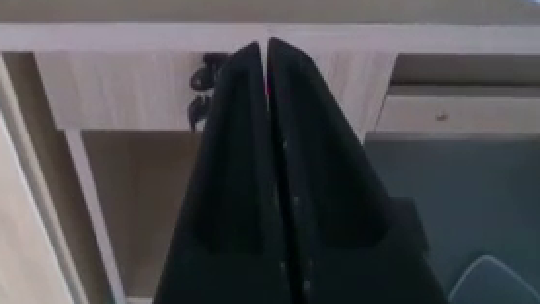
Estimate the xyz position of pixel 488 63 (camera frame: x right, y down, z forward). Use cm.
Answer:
(18.7, -7.8, 56.7)

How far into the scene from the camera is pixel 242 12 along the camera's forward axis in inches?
18.35

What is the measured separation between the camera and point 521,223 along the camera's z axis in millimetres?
1174

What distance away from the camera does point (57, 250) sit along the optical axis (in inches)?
28.18

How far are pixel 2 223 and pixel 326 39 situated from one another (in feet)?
1.297

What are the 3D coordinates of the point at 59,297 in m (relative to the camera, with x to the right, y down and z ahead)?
(-0.259, 0.179, 0.794)

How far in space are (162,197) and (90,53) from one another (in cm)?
54.4

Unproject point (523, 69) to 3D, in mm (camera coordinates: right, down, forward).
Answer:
(219, -73, 576)

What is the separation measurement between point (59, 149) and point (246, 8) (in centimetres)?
28.3

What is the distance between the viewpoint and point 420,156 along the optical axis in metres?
1.249

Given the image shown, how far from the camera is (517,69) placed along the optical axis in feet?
1.886

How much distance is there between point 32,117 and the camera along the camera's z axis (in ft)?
1.815

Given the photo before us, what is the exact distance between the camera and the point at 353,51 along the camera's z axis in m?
0.504

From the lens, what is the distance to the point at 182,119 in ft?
1.826

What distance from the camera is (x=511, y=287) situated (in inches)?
43.80

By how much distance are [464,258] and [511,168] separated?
21.8cm
